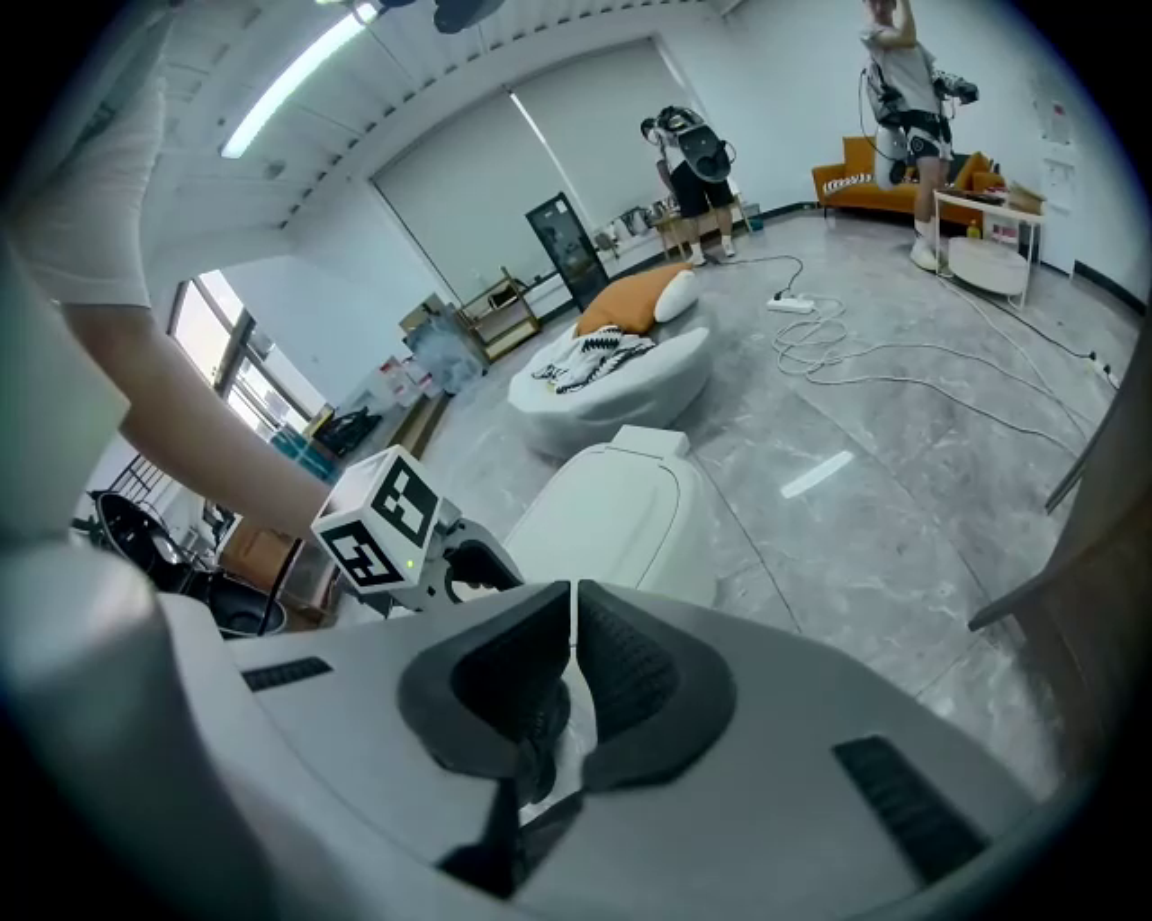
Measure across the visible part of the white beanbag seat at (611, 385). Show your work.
Real size ~ 71.3 cm
Opposite edges: (516, 413), (710, 357)
Size in the image = sqrt((710 - 516)**2 + (413 - 357)**2) = 202 px
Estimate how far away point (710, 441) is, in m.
0.80
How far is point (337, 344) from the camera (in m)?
2.70
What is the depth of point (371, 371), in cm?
287.8
